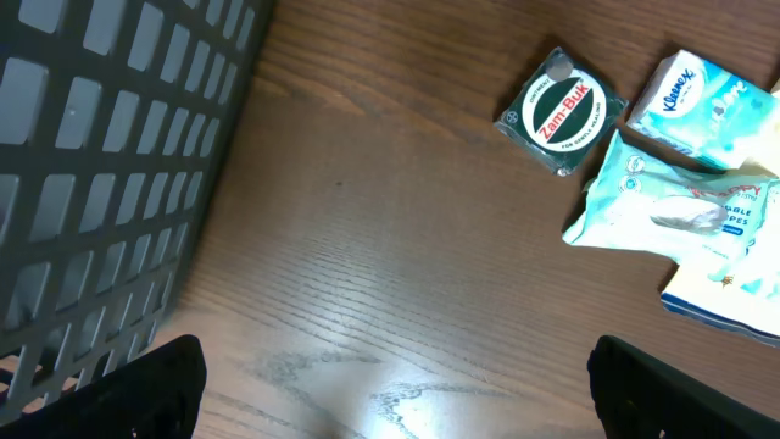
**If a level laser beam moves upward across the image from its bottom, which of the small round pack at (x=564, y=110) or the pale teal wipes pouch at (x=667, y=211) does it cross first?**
the pale teal wipes pouch

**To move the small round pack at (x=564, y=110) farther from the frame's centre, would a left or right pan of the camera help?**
left

